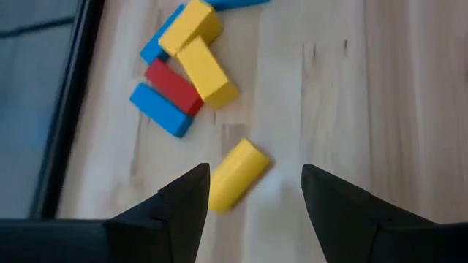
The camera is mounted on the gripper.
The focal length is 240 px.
Q1. Which ways, and how much each, should the gripper shift so its fingertips land on the loose yellow block, in inches? A rough figure will do.
A1. 0 inches to the left, 2 inches down, 3 inches forward

